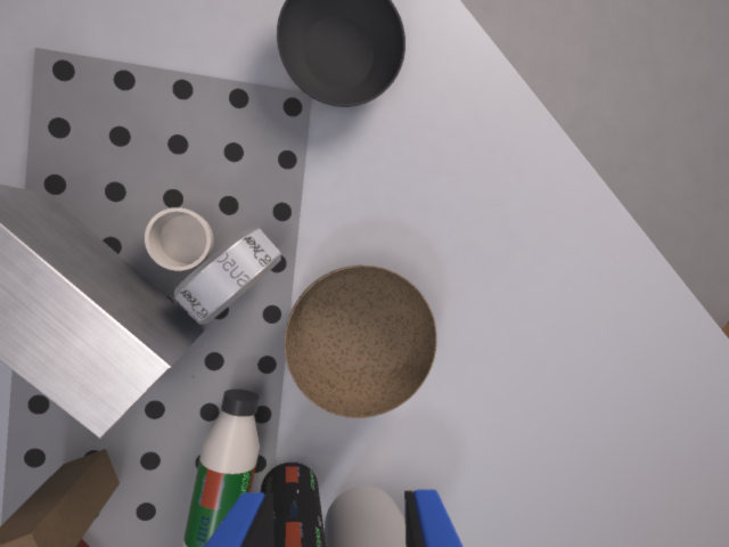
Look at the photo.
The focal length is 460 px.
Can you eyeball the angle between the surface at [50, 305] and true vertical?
90°.

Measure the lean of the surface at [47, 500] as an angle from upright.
0°.

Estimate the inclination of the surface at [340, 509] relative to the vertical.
5°.

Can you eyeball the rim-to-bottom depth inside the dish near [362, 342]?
4 centimeters.

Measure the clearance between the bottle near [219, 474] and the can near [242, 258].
6 centimeters.

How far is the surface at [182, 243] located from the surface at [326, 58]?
20 centimeters.

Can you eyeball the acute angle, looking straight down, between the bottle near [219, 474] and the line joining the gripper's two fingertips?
77°.

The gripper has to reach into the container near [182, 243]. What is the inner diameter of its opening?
4 centimeters.

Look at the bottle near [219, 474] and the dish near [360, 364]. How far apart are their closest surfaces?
4 centimeters.

